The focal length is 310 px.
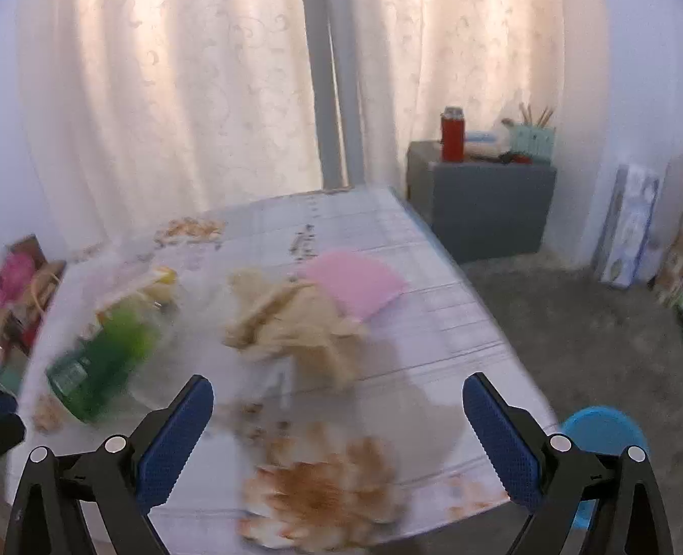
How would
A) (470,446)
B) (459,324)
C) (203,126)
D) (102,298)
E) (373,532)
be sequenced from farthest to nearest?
(203,126) > (102,298) > (459,324) > (470,446) > (373,532)

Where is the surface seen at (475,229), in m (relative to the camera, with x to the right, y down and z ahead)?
(0.468, -0.175, 1.021)

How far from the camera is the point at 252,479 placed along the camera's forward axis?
0.545ft

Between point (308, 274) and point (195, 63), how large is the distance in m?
0.943

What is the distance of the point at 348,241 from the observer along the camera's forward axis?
0.391 metres

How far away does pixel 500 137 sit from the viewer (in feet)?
3.141

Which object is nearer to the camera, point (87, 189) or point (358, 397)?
point (358, 397)

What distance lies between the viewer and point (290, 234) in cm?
41.9

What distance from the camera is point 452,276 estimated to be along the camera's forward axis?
1.052 ft

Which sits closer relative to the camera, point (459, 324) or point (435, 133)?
point (459, 324)

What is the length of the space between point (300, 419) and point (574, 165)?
130.6 centimetres

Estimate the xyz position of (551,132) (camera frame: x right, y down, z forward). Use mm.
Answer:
(762, -544, 867)

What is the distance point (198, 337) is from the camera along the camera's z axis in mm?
277

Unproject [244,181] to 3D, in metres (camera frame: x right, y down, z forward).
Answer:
(-0.344, -0.347, 1.049)

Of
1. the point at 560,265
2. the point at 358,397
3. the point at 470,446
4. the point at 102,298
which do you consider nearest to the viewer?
the point at 470,446

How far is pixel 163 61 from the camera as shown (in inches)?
29.09

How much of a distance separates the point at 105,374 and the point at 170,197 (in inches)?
39.78

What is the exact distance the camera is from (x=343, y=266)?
1.143 ft

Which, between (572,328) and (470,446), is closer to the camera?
(470,446)

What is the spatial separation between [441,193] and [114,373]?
957 millimetres

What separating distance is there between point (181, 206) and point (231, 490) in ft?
3.720

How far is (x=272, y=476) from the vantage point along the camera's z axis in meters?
0.168

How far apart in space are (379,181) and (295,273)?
831 millimetres
